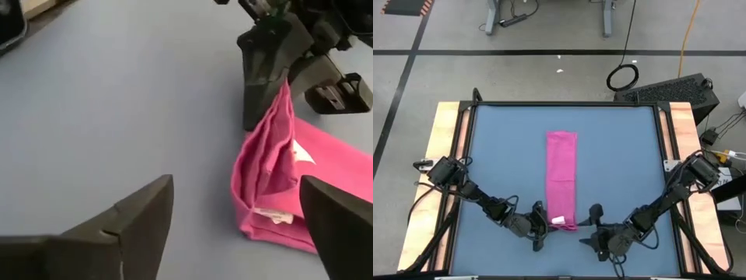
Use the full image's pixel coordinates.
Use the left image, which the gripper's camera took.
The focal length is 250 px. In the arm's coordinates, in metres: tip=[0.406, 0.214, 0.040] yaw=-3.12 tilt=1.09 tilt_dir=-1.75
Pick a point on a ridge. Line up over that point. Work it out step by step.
Ridge: at (277, 125)
Going straight down, the gripper lands at: (199, 223)
Error right in the image ≈ 0.041 m
Error up in the image ≈ 0.061 m
Image right, in the arm's axes = (cos(yaw), sin(yaw)) = (cos(-3.12), sin(-3.12)) = (-1.000, -0.022)
Image up, in the arm's axes = (-sin(yaw), cos(yaw)) = (0.022, -1.000)
Move = error right × image right + error up × image up = 0.041 × (-1.000, -0.022) + 0.061 × (0.022, -1.000) = (-0.040, -0.062) m
Target = tip + move = (0.406, 0.214) + (-0.040, -0.062) = (0.366, 0.152) m
Distance to move = √((-0.040)² + (-0.062)²) = 0.074 m
Lined up already (within 0.02 m)? 0.074 ≥ 0.02, so no
